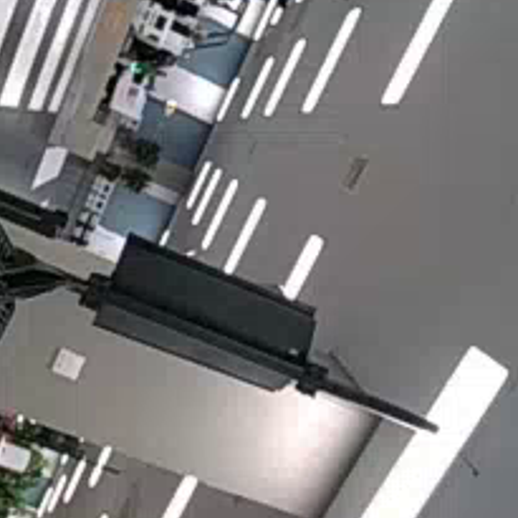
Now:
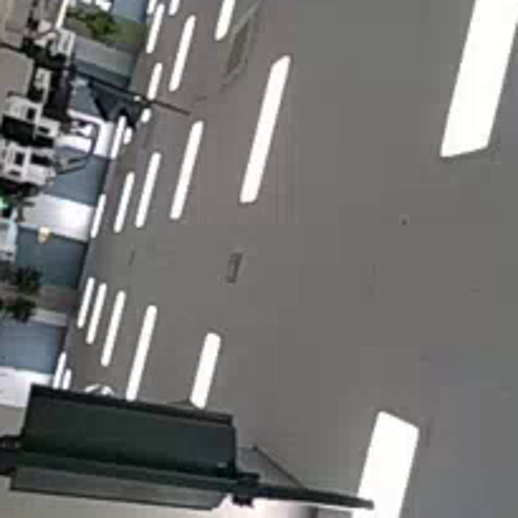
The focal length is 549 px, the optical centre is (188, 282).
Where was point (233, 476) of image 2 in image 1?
[302, 364]
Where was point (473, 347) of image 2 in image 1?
out of view
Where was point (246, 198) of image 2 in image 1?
[388, 100]
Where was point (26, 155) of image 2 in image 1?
[168, 20]
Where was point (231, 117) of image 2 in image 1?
[394, 7]
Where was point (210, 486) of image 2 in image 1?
[279, 368]
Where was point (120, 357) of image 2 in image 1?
[219, 244]
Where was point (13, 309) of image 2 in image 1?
[129, 178]
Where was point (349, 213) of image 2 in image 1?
[502, 132]
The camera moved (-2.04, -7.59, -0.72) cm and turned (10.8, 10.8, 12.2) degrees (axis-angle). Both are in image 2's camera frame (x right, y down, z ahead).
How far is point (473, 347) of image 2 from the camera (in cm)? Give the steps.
Same point in image 1: out of view, so can't triangulate
Estimated depth: about 198.6 cm
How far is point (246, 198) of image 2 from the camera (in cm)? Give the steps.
Same point in image 1: (388, 100)
Lens distortion: small
Without the rotation = (388, 100) rotated by (-10.8, -10.8, -12.2) degrees = (243, 190)
Shift in y = 190 - 198 = -8 px, too small to triangulate
Estimated depth: about 443.1 cm
